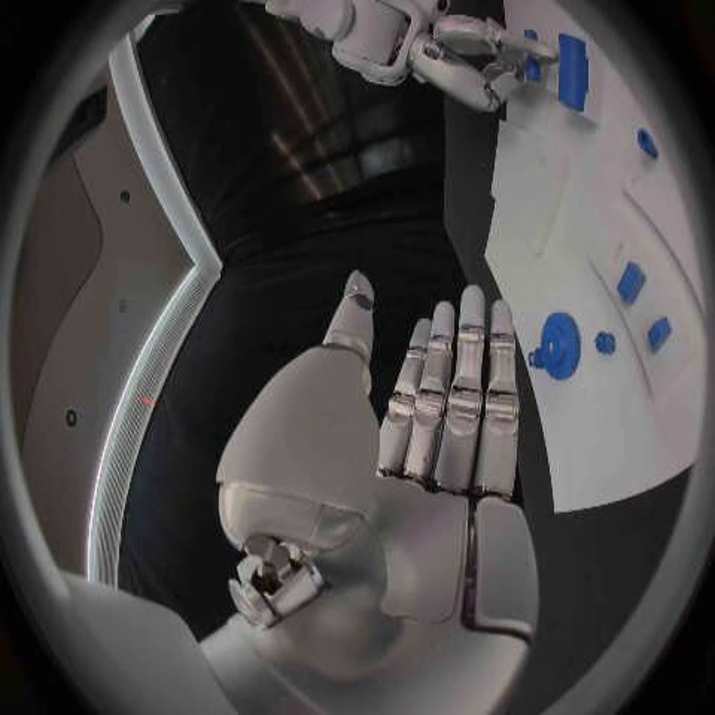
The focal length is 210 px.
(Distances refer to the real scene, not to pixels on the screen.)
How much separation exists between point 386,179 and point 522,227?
3.119 ft

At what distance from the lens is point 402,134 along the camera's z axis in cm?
75.1

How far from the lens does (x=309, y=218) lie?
114.5 cm

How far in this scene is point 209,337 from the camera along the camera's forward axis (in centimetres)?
106.4

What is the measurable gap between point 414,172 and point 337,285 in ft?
2.11

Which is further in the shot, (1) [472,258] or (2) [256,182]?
(2) [256,182]

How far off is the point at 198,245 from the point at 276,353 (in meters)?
1.29

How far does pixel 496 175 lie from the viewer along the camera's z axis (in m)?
0.24

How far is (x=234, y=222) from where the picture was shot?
122.7cm

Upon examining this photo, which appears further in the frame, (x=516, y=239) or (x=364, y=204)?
(x=364, y=204)

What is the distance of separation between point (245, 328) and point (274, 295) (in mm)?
219

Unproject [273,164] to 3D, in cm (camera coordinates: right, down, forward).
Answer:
(-52.7, -93.4, 93.9)

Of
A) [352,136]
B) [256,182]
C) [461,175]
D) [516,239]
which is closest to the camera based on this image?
[516,239]

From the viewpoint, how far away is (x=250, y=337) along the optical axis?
0.94 metres

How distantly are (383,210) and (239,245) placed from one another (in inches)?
45.15

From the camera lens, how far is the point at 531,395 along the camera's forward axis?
234 millimetres

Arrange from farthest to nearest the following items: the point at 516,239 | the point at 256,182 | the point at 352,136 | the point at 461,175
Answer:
the point at 256,182 → the point at 352,136 → the point at 461,175 → the point at 516,239

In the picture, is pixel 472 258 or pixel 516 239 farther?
pixel 472 258

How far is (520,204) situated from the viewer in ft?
0.65

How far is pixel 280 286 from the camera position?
1060 mm

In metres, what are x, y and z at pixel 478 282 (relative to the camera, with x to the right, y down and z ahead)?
(0.269, -0.138, 0.399)

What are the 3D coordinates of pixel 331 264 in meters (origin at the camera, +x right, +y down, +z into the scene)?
(-0.156, -0.399, 1.022)

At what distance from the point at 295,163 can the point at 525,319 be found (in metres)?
1.26
